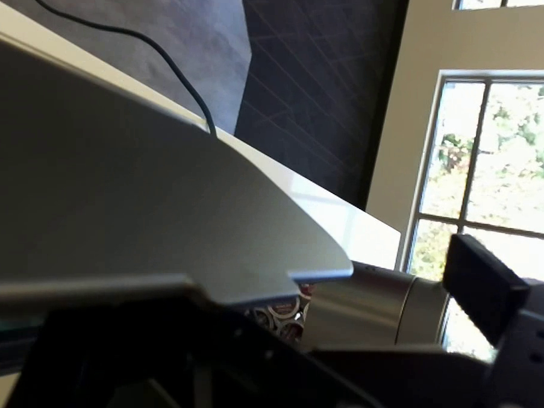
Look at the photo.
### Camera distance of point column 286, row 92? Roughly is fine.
244 cm

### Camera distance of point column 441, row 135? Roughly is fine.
349 cm

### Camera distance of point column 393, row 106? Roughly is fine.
363 cm

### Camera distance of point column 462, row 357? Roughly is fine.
10 cm

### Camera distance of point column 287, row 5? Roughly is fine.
229 cm

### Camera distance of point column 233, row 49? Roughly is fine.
199 cm

